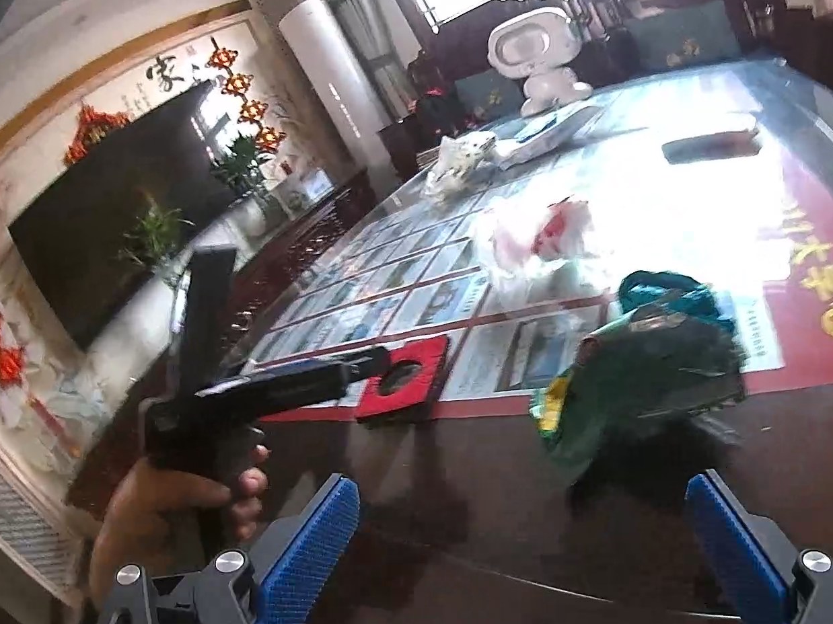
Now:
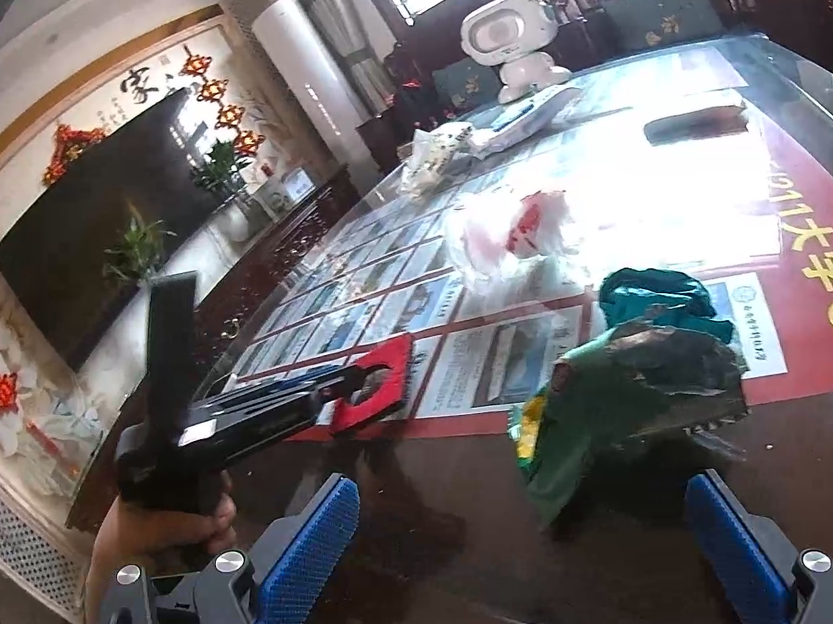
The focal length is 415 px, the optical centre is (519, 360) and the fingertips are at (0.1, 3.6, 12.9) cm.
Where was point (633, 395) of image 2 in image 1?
[644, 380]
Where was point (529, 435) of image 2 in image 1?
[552, 411]
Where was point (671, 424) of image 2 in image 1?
[677, 407]
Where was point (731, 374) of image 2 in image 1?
[734, 361]
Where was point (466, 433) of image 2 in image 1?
[489, 414]
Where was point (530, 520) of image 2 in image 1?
[548, 487]
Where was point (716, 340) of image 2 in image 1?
[721, 331]
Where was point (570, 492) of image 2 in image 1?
[588, 461]
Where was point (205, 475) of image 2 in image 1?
[226, 445]
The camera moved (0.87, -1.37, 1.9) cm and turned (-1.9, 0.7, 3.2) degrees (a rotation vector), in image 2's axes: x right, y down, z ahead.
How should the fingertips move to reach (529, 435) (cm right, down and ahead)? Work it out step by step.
In image 1: (552, 411)
Lens distortion: small
Without the rotation = (552, 411) rotated by (1.9, -0.7, -3.2) degrees = (549, 395)
Shift in y = 395 - 435 = -40 px
Pixels from centre = 395 - 360 = 35 px
Depth = (focal length × move down - pixels from centre × move ahead) / shift = (415 × (-1.37) - 35 × 1.9) / (-40) = (-568.55 - 66.5) / (-40) = -635.05 / (-40) = 15.9 cm
Right of the camera = (x - centre x) × depth / focal length = (529 - 519) × 15.9 / 415 = 0.4 cm
Down from the camera = (y - centre y) × depth / focal length = (435 - 360) × 15.9 / 415 = 2.9 cm
From the fingertips = (right, down, depth) - fingertips = (0.4, 2.9, 15.9) - (0.1, 3.6, 12.9) = (0.3, -0.7, 3.0) cm
Would closing now pinch that exact spot? no
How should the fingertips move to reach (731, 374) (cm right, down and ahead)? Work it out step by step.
In image 1: (734, 361)
Lens distortion: large, but it has little effect on this depth
Without the rotation = (734, 361) rotated by (1.9, -0.7, -3.2) degrees = (727, 335)
Shift in y = 335 - 374 = -39 px
Pixels from centre = 335 - 360 = -25 px
Depth = (focal length × move down - pixels from centre × move ahead) / shift = (415 × (-1.37) - (-25) × 1.9) / (-39) = (-568.55 - (-47.5)) / (-39) = -521.05 / (-39) = 13.4 cm
Right of the camera ≈ 7.6 cm
Down from the camera ≈ 0.5 cm
From the fingertips = (right, down, depth) - fingertips = (7.6, 0.5, 13.4) - (0.1, 3.6, 12.9) = (7.5, -3.1, 0.5) cm
Would closing now pinch that exact spot? no
